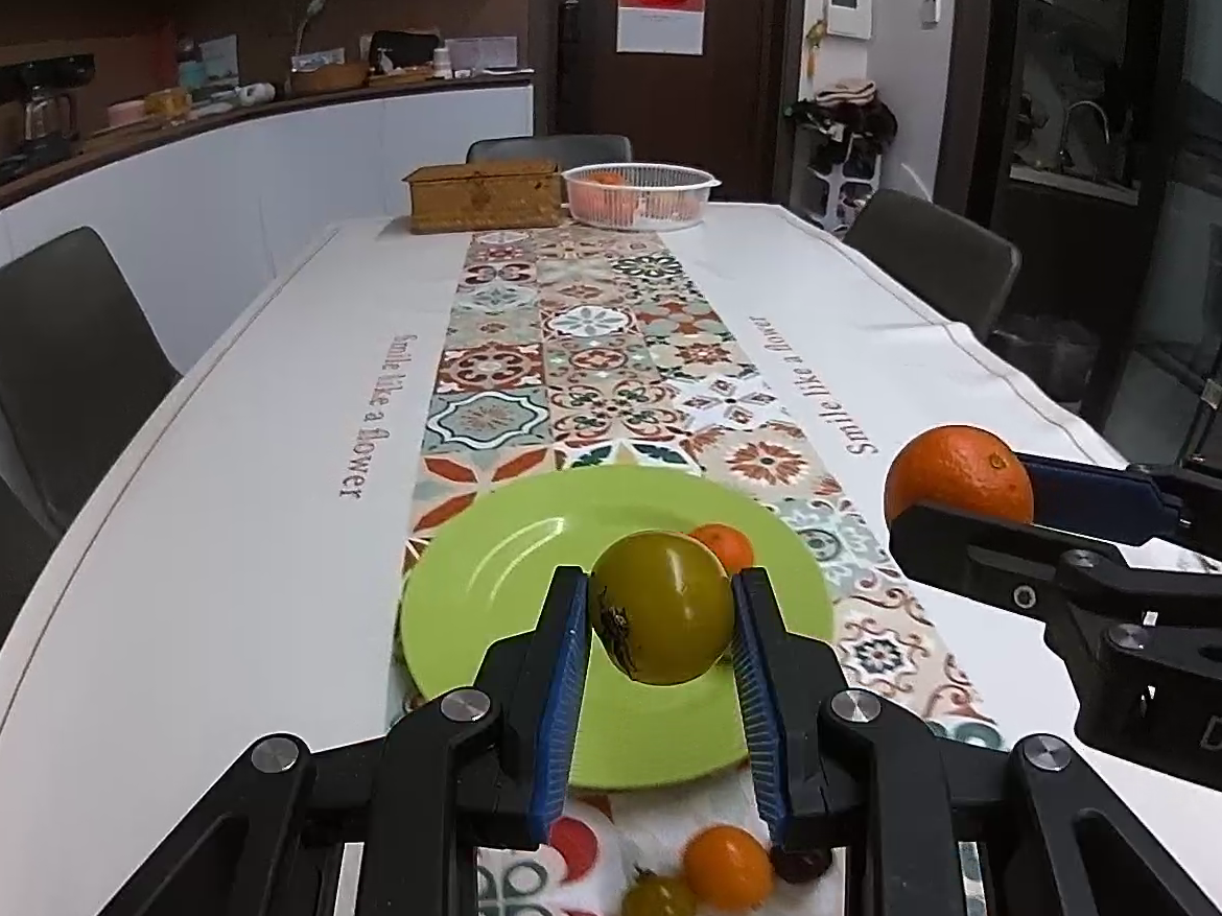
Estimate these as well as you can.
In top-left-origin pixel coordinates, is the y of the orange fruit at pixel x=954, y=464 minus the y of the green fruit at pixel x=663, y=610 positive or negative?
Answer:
Negative.
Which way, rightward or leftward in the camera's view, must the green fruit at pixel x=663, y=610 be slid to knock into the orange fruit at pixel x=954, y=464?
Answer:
Rightward.
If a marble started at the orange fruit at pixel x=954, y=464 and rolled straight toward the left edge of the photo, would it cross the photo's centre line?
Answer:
Yes.
